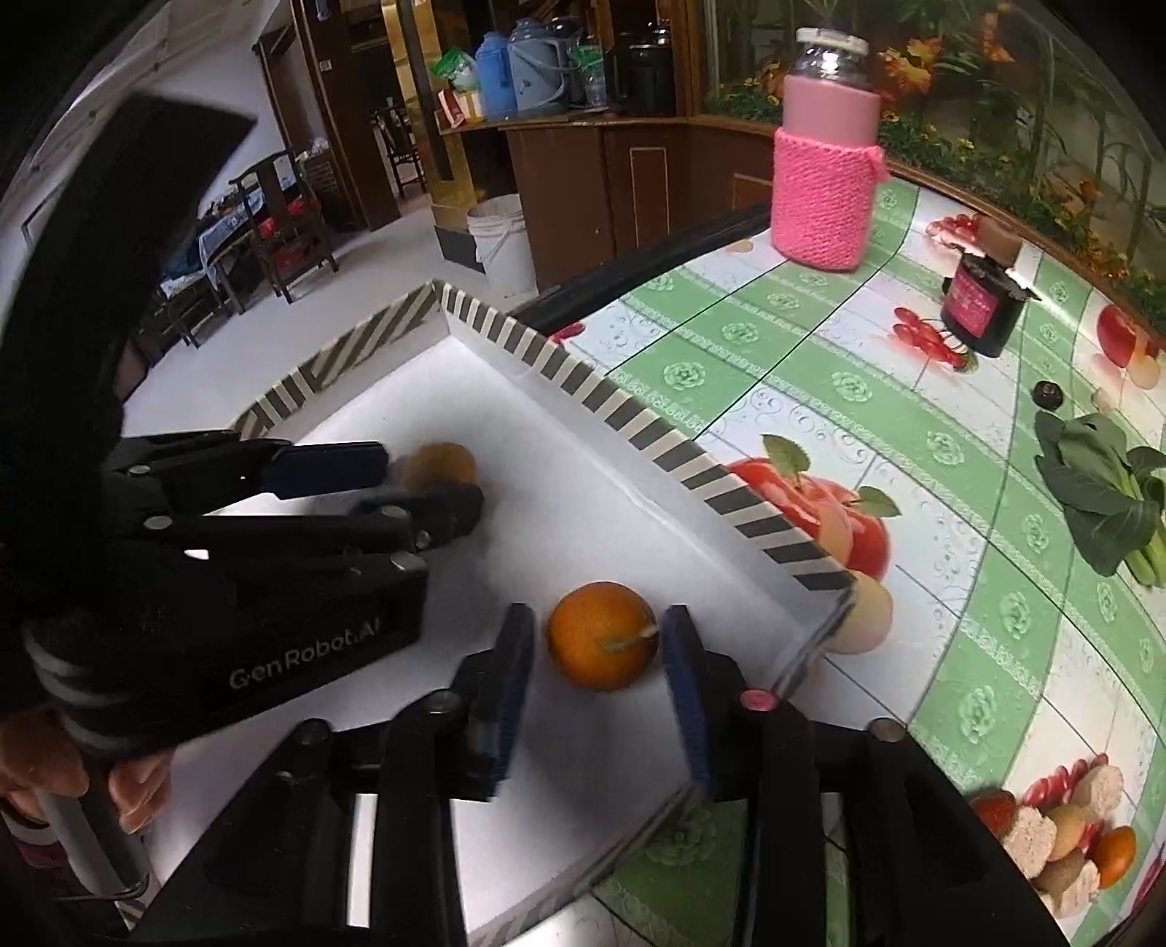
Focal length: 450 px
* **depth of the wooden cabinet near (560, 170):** 43.5 inches
